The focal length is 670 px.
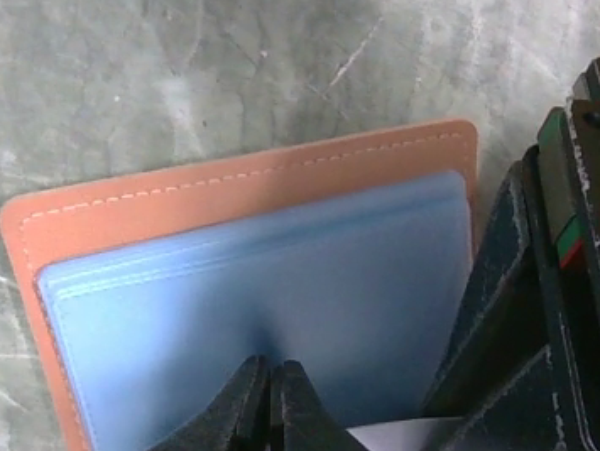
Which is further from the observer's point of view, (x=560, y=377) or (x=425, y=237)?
(x=425, y=237)

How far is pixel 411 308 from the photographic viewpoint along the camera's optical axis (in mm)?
159

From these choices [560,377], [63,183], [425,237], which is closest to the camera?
[560,377]

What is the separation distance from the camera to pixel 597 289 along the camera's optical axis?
85 millimetres

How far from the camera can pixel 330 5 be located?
0.486ft

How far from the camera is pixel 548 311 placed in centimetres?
9.5

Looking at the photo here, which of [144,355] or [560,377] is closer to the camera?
[560,377]

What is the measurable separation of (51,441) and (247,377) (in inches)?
2.10

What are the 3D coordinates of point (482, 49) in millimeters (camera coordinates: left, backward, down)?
(-43, -161, -41)

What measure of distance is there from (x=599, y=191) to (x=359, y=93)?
71 millimetres

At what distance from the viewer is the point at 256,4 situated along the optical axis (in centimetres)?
14.4

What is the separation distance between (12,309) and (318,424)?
0.076 m

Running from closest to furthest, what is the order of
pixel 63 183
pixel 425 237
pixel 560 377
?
pixel 560 377 < pixel 63 183 < pixel 425 237

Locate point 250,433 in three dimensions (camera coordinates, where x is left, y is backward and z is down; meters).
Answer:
(0.007, -0.099, 0.032)

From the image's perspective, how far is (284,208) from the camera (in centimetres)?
15.1

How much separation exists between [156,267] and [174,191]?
17 millimetres

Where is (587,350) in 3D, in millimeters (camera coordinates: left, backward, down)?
(-39, -88, 17)

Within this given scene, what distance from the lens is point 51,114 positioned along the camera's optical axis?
135mm

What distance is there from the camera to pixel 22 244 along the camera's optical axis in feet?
0.447

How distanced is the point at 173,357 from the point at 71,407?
1.00 inches

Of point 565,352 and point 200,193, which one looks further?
point 200,193

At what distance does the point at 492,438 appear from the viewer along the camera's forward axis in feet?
0.377

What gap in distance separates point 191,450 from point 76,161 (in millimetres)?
72
